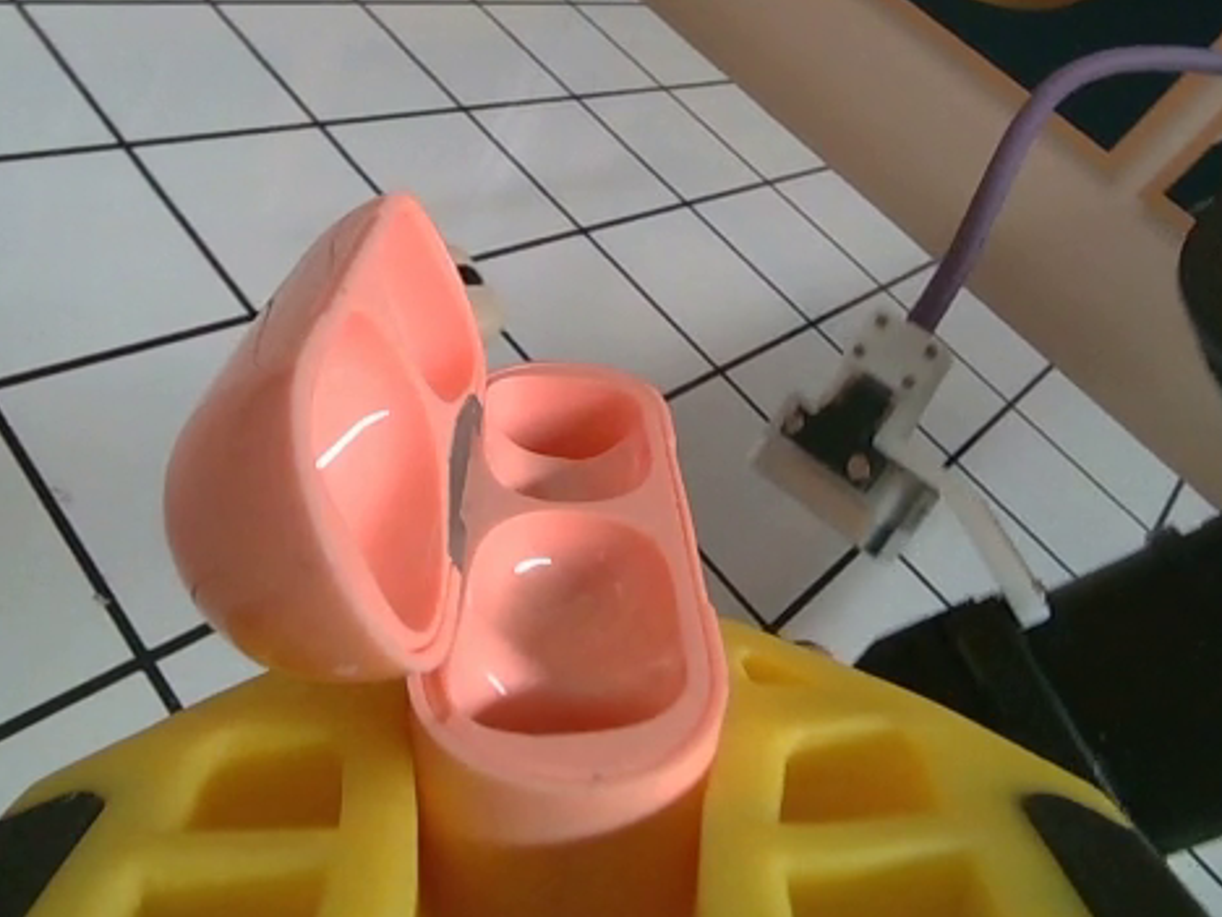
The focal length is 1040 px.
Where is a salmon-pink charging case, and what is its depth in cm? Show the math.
Position in the image: (359, 442)
Endpoints: (235, 352), (717, 733)
Apparent size = sqrt((717 - 235)**2 + (733 - 352)**2) = 614 px
Real size ~ 4.0 cm
Depth = focal length * real size / apparent size = 1040 * 4.0 / 614 = 6.8 cm
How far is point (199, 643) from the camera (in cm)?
28.4
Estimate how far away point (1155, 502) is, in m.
0.596
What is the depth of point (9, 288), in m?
0.340
